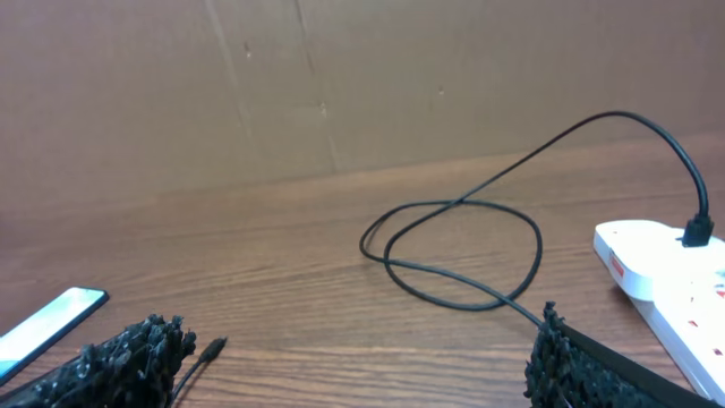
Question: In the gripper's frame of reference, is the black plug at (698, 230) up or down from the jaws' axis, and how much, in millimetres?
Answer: down: 59

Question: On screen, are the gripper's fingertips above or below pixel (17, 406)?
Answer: above

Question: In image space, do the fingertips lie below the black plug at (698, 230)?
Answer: yes

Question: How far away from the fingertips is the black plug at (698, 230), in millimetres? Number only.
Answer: 303

